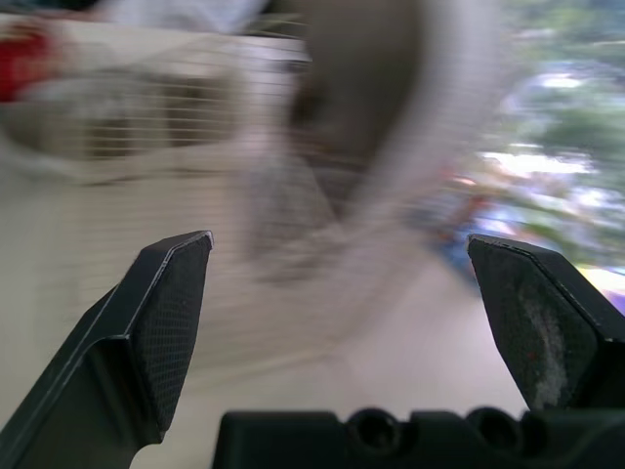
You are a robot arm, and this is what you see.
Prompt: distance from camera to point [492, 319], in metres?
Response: 0.089 m

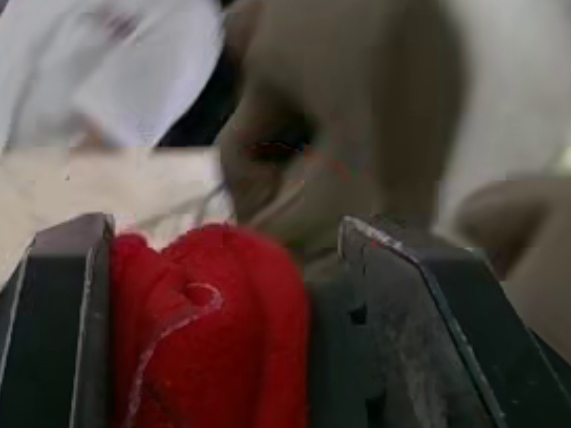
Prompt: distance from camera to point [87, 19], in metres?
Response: 0.990 m

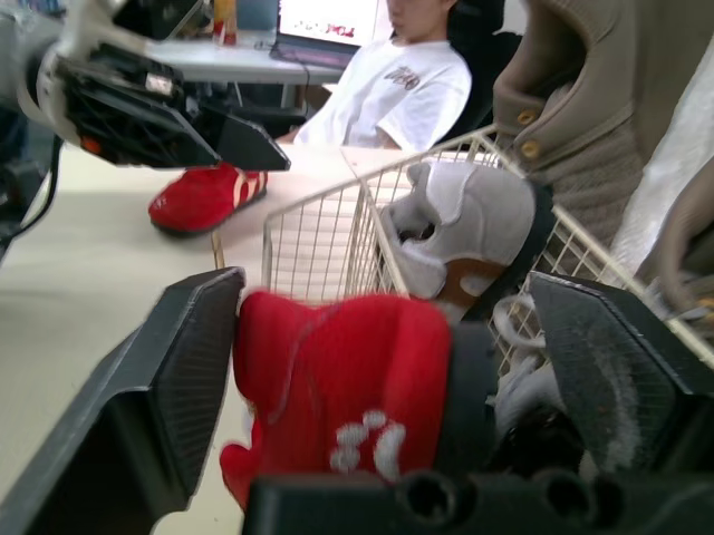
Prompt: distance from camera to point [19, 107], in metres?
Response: 0.232 m

